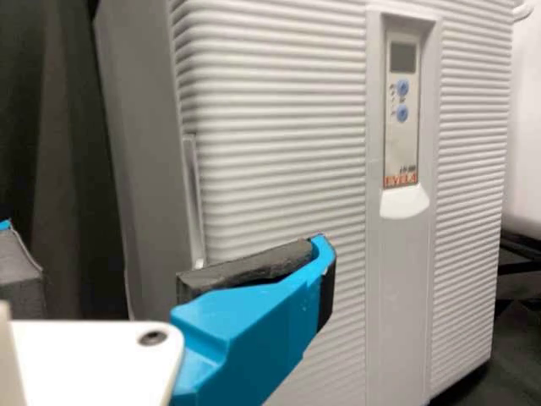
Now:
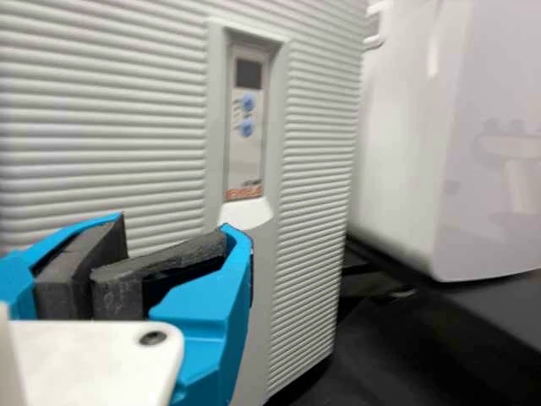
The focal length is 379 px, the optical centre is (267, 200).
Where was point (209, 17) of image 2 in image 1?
[367, 5]
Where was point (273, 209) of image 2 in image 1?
[429, 196]
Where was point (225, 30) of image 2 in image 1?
[381, 16]
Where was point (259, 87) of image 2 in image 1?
[412, 70]
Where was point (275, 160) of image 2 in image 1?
[429, 144]
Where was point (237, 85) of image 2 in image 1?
[392, 69]
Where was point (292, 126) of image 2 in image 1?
[445, 107]
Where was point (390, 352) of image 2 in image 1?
out of view
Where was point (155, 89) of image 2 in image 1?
[323, 81]
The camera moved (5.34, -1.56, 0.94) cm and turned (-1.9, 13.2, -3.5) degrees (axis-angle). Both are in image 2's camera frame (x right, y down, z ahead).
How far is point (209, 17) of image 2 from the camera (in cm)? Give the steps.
In image 1: (367, 5)
Lens distortion: small
Corrected for the turn = (367, 5) rotated by (1.9, -13.2, 3.5) degrees = (290, 0)
Disparity in x = 290 − 209 = 81 px
Pixels from centre = 290 − 267 = 23 px
Depth = (focal length × move right − pixels from centre × move ahead) ÷ disparity = (379 × 5.34 − 23 × 0.94) ÷ 81 = (2023.86 − 21.62) ÷ 81 = 2002.24 ÷ 81 = 24.7 cm
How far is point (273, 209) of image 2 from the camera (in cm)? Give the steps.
In image 1: (429, 196)
Lens distortion: small
Corrected for the turn = (429, 196) rotated by (1.9, -13.2, 3.5) degrees = (334, 191)
Disparity in x = 334 − 273 = 61 px
Pixels from centre = 334 − 267 = 67 px
Depth = (focal length × move right − pixels from centre × move ahead) ÷ disparity = (379 × 5.34 − 67 × 0.94) ÷ 61 = (2023.86 − 62.98) ÷ 61 = 1960.88 ÷ 61 = 32.1 cm
